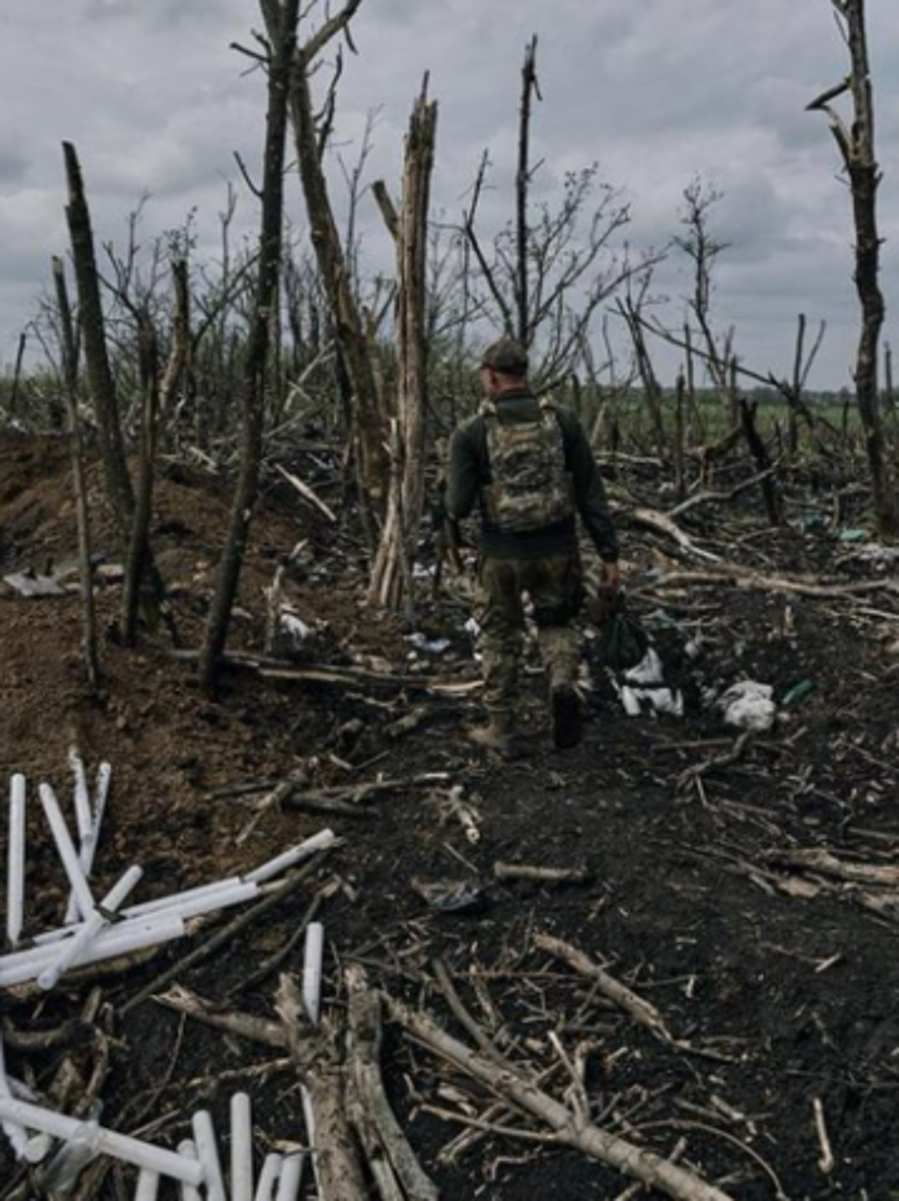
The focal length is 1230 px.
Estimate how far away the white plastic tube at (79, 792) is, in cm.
462.5
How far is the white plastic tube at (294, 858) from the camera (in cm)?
446.9
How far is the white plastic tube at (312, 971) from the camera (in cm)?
389.5
